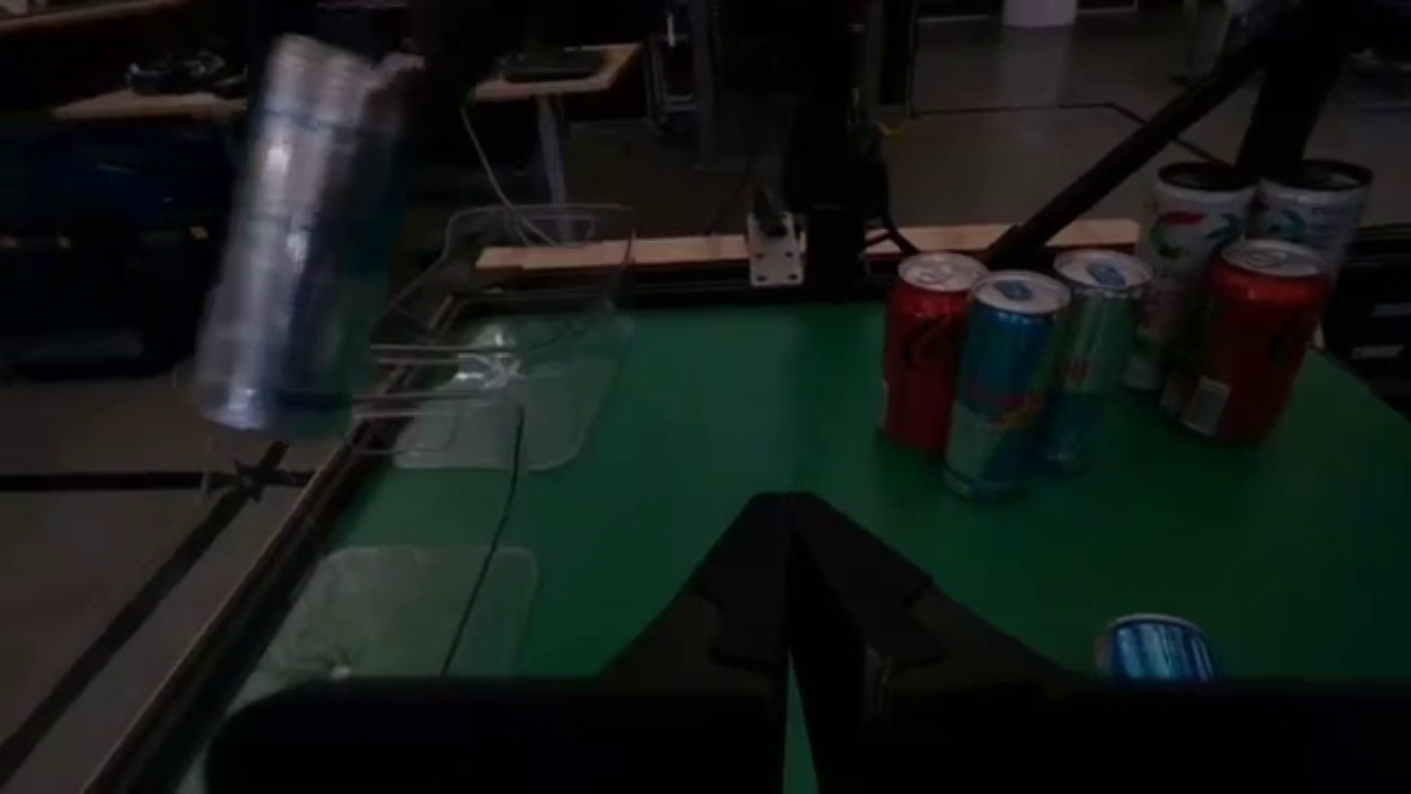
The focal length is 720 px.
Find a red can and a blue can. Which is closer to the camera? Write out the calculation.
Red can: pixel (1237, 356), depth ≈ 44.2 cm
Blue can: pixel (1154, 649), depth ≈ 30.0 cm
Compare the depths: 30.0 < 44.2
Closer: blue can
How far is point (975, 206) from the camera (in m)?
2.869
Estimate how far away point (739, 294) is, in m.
0.684
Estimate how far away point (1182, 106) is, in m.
0.586
